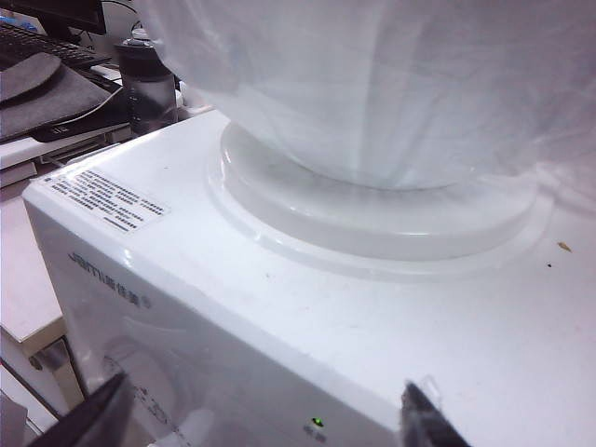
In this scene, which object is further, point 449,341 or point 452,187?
point 452,187

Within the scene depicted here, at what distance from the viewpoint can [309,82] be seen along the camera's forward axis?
0.141 meters

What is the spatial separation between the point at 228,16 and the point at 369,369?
0.130 m

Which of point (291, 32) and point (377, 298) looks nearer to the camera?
point (291, 32)

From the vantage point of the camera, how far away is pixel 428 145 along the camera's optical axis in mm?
160

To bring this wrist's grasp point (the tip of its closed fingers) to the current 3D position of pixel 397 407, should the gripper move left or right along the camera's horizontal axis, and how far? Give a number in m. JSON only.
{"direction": "right", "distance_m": 0.041}

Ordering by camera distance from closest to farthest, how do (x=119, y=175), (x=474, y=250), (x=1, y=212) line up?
1. (x=474, y=250)
2. (x=119, y=175)
3. (x=1, y=212)

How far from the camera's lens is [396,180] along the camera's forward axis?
0.643ft

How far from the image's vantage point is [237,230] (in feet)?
0.712

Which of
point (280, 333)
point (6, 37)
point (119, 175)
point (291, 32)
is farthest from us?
point (6, 37)

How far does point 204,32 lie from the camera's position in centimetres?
14.9

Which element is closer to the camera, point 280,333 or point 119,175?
point 280,333

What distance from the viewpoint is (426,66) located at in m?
0.127

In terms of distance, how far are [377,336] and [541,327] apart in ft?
0.228

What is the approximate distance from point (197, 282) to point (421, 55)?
12.7 cm

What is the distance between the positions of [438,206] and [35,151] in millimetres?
594

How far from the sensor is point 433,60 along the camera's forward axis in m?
0.125

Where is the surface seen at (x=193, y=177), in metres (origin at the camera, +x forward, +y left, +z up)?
(0.256, 0.067, 0.027)

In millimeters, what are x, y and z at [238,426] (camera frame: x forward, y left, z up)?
(198, 30, -95)

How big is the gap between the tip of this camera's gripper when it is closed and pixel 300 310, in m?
0.081

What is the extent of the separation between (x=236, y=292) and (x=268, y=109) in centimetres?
7.8

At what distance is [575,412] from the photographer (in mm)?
146

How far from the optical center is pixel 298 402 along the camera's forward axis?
0.162 m

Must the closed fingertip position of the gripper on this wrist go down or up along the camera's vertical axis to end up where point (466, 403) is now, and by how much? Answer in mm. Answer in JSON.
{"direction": "down", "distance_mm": 25}

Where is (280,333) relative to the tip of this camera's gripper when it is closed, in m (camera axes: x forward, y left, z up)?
(0.071, 0.000, -0.007)

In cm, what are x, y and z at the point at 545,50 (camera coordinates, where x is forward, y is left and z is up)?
(12.1, -6.9, 4.9)

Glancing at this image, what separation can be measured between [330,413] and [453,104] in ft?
0.379
